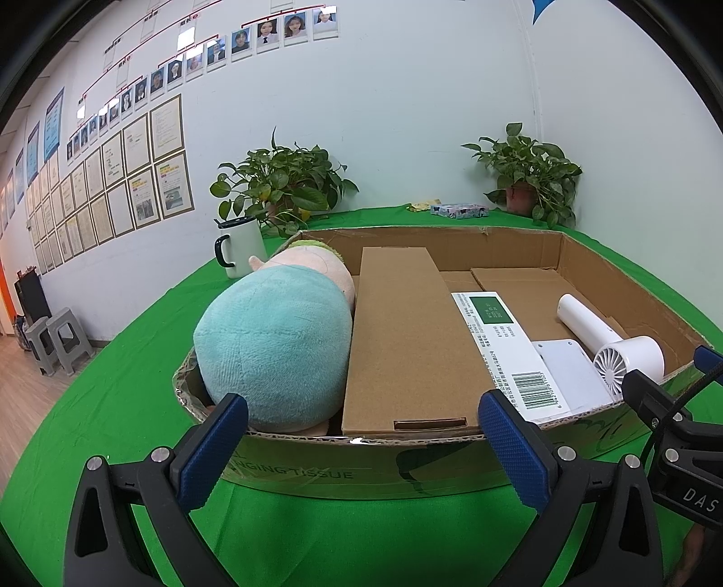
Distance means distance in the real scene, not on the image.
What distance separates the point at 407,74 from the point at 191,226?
139.9cm

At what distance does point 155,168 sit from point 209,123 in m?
0.57

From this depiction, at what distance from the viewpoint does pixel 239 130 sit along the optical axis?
1026mm

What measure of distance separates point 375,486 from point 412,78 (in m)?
1.17

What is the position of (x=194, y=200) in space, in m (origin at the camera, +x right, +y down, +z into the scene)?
(-0.941, -0.614, 1.287)

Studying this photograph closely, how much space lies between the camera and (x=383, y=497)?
0.418 ft

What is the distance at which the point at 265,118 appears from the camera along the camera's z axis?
3.198 ft

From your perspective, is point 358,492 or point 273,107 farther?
point 273,107

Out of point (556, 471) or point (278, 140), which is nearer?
point (556, 471)

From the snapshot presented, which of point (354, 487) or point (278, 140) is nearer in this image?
point (354, 487)

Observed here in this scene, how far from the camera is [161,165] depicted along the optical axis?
121.4 cm

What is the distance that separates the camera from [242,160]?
3.623 ft

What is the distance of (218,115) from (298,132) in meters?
0.49

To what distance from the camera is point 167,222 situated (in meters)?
1.42

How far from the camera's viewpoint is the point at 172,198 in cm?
132.8

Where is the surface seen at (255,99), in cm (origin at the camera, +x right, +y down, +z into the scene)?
(-47.4, -94.8, 92.9)

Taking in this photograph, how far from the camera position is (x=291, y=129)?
3.227 ft
